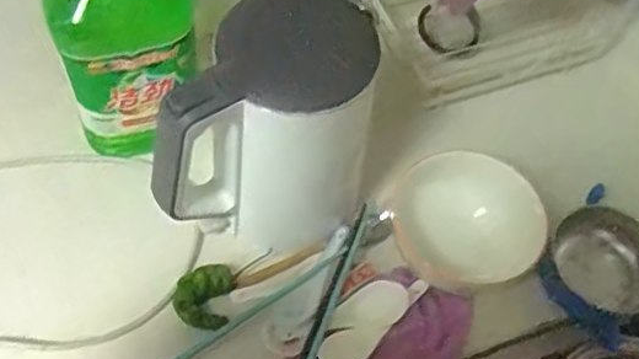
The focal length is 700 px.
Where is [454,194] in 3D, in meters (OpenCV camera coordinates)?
(0.133, 0.015, 0.694)

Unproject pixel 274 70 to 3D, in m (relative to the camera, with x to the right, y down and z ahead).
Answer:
(-0.033, -0.080, 0.511)

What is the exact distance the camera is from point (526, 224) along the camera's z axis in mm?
655

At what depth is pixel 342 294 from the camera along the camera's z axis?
0.657m

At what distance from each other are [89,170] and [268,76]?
313 millimetres

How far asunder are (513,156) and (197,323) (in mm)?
423

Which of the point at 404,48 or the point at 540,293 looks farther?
the point at 404,48

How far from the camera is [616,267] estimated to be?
2.300 feet

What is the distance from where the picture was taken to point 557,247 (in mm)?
687

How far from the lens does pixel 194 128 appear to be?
1.684 ft

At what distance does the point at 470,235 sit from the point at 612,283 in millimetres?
153

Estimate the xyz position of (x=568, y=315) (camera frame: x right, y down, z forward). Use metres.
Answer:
(0.233, 0.128, 0.663)

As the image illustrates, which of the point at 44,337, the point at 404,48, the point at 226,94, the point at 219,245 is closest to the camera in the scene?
the point at 226,94

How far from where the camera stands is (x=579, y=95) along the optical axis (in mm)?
850

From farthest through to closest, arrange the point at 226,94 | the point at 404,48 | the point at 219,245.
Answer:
the point at 404,48 → the point at 219,245 → the point at 226,94

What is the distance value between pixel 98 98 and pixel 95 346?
232 mm

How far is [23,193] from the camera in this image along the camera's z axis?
28.31 inches

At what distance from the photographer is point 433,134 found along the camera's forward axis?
0.811 metres

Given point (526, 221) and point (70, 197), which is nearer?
point (526, 221)

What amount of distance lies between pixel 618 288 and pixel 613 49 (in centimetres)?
31.3

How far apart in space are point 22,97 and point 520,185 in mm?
536

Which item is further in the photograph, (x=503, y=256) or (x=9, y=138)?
(x=9, y=138)

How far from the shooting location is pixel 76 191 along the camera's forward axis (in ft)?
2.377
